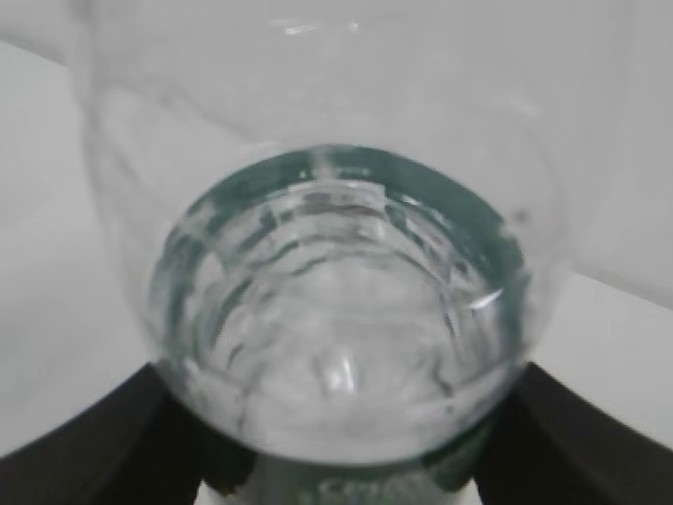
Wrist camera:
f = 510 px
The camera sees point x=81, y=276 at a depth of 32.4cm.
The camera is separated from point x=607, y=168 by 37.8cm.
Along the camera's viewing axis, point x=627, y=159 is 36.9cm out.
Comparing point x=35, y=142 and point x=598, y=321, the more distant object is point x=35, y=142.
